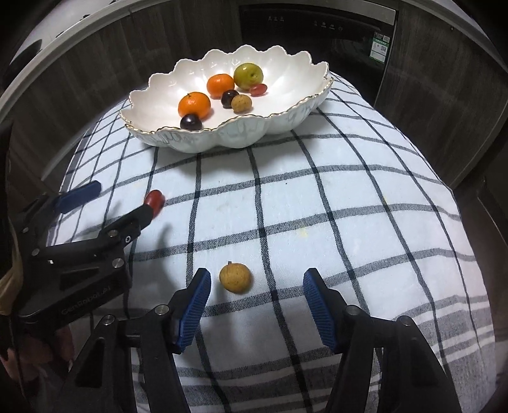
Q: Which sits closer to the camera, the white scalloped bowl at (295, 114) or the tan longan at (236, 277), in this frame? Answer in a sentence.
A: Out of the white scalloped bowl at (295, 114) and the tan longan at (236, 277), closest to the camera is the tan longan.
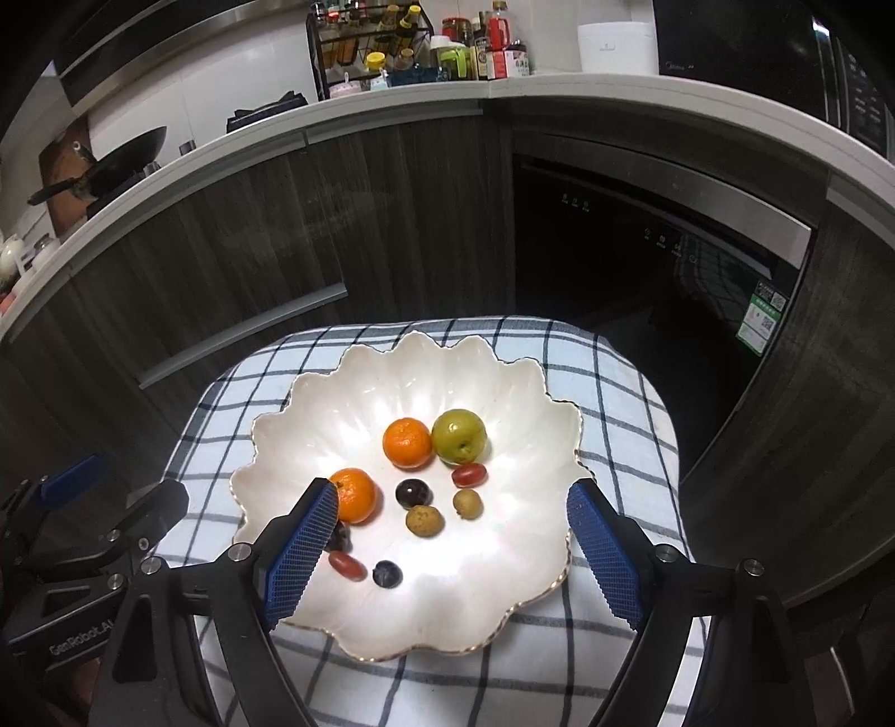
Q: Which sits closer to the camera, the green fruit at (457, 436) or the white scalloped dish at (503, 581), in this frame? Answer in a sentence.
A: Out of the green fruit at (457, 436) and the white scalloped dish at (503, 581), closest to the camera is the white scalloped dish.
